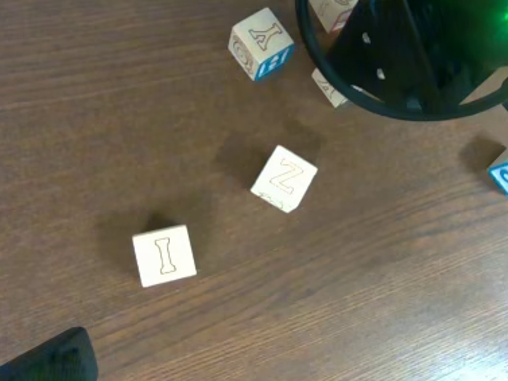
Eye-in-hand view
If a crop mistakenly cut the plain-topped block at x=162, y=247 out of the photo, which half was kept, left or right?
right
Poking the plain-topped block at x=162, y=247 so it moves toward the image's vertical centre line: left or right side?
left
